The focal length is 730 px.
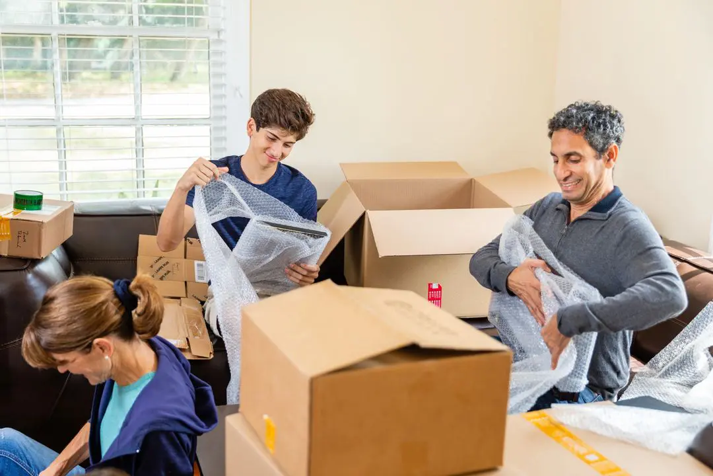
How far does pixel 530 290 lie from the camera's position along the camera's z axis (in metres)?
1.87

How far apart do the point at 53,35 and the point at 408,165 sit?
1.57 metres

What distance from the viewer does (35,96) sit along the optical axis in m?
3.02

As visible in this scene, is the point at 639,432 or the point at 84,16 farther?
the point at 84,16

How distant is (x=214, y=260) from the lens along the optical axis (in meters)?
2.18

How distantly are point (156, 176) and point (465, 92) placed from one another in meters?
1.48

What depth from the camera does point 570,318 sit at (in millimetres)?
1660

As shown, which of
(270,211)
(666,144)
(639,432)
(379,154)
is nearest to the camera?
(639,432)

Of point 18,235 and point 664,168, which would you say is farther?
point 664,168

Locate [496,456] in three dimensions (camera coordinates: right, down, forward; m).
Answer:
(0.21, 0.32, 1.08)

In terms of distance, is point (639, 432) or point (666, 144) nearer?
point (639, 432)

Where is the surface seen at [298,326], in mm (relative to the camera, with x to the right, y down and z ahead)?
(-85, 130, 1071)

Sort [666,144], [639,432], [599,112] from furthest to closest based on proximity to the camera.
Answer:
[666,144] > [599,112] > [639,432]

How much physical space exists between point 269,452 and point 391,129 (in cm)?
245

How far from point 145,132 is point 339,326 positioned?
7.88 ft

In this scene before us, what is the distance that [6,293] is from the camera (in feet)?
7.76

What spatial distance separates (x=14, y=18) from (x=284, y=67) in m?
1.10

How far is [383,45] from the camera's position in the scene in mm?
3279

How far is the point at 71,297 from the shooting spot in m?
1.52

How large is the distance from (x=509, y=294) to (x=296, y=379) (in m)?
1.14

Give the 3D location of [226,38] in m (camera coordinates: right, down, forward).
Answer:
(-0.56, -0.86, 3.14)

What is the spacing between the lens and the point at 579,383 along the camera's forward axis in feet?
5.74

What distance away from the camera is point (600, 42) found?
320 centimetres
